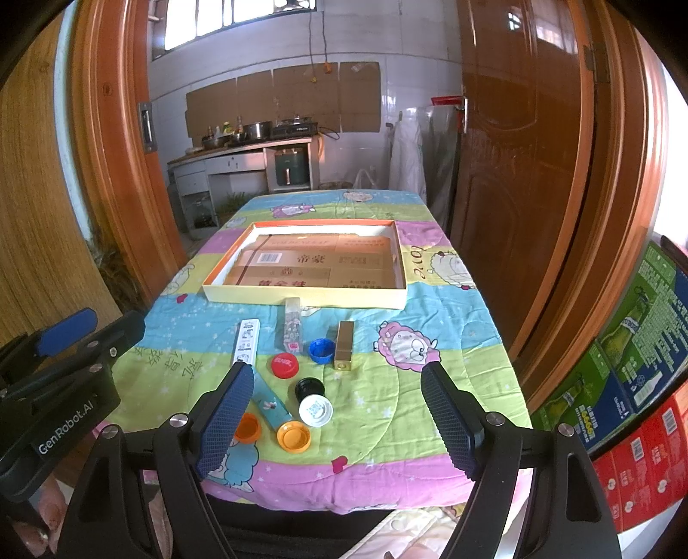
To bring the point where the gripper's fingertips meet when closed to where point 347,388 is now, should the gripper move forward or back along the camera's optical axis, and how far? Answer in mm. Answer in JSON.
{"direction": "forward", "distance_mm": 129}

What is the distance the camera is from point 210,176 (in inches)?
68.94

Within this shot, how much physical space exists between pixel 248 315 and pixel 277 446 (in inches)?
7.75

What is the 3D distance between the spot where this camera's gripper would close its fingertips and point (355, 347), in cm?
17.8

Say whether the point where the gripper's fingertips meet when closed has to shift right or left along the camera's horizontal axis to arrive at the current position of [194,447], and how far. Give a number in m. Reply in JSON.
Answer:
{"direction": "left", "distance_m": 0.046}

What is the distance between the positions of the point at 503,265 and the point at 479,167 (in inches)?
16.87

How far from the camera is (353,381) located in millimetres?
265

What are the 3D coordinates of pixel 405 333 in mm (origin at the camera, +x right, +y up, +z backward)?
(81, -47, -317)

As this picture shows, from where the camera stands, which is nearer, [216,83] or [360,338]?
[360,338]

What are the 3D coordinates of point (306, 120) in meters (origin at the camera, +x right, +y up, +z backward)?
(-0.235, 1.238, -1.585)

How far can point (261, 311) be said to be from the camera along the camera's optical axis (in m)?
0.364

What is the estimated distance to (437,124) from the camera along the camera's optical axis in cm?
169.7

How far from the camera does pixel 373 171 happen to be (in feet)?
6.945

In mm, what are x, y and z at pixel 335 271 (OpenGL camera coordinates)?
(-7, 37, -425)

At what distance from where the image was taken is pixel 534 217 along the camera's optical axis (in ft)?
1.701

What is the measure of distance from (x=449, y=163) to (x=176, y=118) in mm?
2494

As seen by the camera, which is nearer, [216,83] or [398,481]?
[398,481]

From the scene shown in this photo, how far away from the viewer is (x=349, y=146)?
78.98 inches

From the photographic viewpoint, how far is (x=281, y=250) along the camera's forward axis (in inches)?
19.01

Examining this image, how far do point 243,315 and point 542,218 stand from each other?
0.673 m

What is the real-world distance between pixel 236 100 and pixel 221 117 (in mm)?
212

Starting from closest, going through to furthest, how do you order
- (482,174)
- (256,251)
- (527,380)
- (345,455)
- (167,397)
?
(345,455) < (167,397) < (256,251) < (527,380) < (482,174)

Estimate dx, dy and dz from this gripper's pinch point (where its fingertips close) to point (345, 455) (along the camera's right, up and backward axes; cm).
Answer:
(0.4, -10.6, -7.6)

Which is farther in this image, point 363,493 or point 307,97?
point 307,97

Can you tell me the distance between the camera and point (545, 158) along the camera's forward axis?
423 mm

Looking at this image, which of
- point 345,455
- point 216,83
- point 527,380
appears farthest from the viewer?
point 216,83

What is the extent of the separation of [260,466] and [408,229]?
51.5 cm
